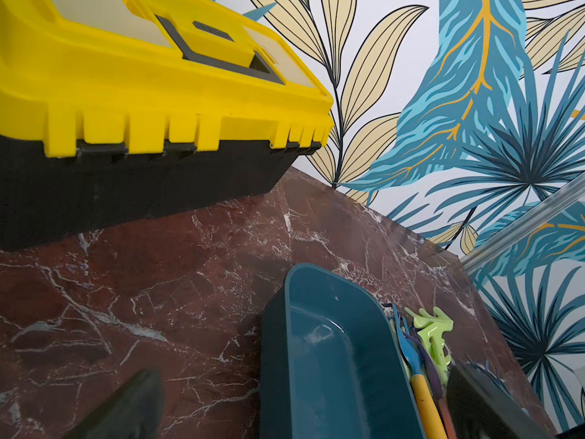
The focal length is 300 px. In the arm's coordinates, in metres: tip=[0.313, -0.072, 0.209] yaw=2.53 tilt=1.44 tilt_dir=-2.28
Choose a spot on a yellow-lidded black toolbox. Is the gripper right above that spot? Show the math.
Yellow-lidded black toolbox: pixel (108, 80)
Going straight down, the gripper lands: below the image
Offset right in the image ~ -0.121 m
Offset up in the image ~ 0.138 m
Image right, in the arm's axes = (cos(yaw), sin(yaw)) = (cos(2.53), sin(2.53)) = (-0.819, 0.574)
Image up, in the arm's axes = (-sin(yaw), cos(yaw)) = (-0.574, -0.819)
Move = offset right * image right + offset up * image up = -0.121 * (-0.819, 0.574) + 0.138 * (-0.574, -0.819) = (0.020, -0.182) m
New position = tip + move = (0.313, -0.072) + (0.020, -0.182) = (0.333, -0.254) m
Length of the move = sqrt(0.020**2 + (-0.182)**2) = 0.183 m
Lined up (within 0.02 m)? 0.183 >= 0.02, so no
